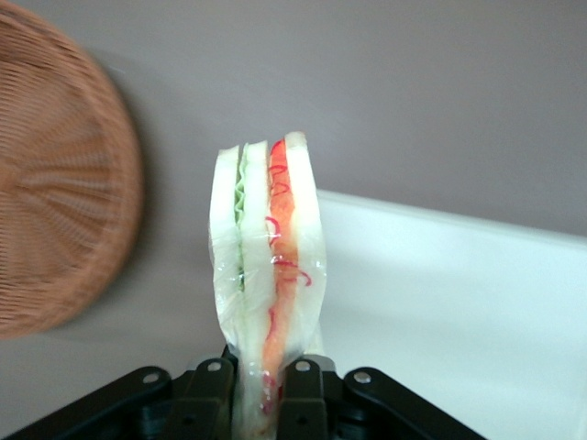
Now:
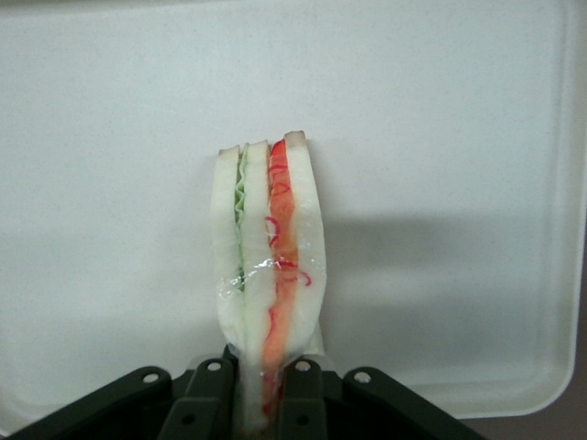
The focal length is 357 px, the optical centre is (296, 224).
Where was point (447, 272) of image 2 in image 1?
[531, 393]
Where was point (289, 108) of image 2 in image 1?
[473, 285]
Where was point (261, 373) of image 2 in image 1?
moved
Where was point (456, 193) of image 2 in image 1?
[547, 351]
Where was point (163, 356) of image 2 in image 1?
hidden
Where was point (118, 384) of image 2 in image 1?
on the gripper
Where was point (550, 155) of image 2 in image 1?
out of view
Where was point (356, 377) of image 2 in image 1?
on the gripper
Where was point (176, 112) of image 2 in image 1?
[413, 272]
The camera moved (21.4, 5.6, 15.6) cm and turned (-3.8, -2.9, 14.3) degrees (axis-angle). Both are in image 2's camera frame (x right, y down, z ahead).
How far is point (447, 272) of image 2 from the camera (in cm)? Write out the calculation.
In image 1: (531, 393)
Lens distortion: small
With the camera's turn undone = (531, 393) rotated by (3.8, 2.9, -14.3) degrees = (584, 305)
Parallax in x = 584 − 447 = 137 px
Pixels from centre = 584 − 296 = 288 px
Depth = (focal length × move right − pixels from centre × move ahead) / parallax = (357 × 21.4 − 288 × 15.6) / 137 = (7639.8 − 4492.8) / 137 = 3147 / 137 = 23.0 cm
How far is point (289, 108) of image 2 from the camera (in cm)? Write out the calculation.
In image 1: (473, 285)
Lens distortion: small
With the camera's turn undone = (473, 285) rotated by (3.8, 2.9, -14.3) degrees = (502, 214)
Parallax in x = 502 − 289 = 213 px
Pixels from centre = 502 − 296 = 206 px
Depth = (focal length × move right − pixels from centre × move ahead) / parallax = (357 × 21.4 − 206 × 15.6) / 213 = (7639.8 − 3213.6) / 213 = 4426.2 / 213 = 20.8 cm
